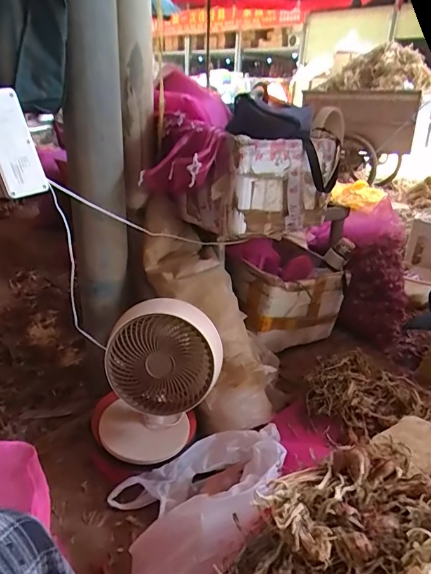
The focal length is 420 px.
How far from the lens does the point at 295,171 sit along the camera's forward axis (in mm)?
1151

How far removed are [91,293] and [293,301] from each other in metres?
0.652

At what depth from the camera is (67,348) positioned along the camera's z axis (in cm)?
154.5

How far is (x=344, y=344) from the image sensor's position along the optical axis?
5.642 ft

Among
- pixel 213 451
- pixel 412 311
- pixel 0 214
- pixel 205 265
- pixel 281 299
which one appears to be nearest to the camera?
pixel 213 451

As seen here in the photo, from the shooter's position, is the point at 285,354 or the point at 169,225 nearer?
the point at 169,225

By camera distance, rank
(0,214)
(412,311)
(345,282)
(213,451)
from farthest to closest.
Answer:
(0,214) → (412,311) → (345,282) → (213,451)

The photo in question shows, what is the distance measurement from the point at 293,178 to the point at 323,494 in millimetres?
840

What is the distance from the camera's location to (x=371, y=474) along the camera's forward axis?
56.2 cm

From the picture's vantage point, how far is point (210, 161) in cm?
102.3

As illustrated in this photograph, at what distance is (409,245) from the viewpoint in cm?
252.7

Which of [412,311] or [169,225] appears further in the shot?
[412,311]

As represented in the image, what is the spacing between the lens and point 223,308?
3.590 ft

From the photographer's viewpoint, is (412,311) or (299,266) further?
(412,311)

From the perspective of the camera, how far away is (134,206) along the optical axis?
1.212 metres

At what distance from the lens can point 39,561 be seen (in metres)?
0.388

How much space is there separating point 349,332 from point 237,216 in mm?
942

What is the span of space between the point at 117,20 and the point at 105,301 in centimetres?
80.7

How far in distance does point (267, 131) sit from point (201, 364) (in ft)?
2.039

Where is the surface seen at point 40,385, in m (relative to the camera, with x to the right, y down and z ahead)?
(-0.570, 0.319, 1.358)

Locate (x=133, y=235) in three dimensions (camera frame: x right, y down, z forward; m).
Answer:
(-0.217, -0.137, 1.107)

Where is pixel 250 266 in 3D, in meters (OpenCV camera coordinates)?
(0.112, -0.065, 1.347)

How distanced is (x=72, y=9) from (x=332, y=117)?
887 mm
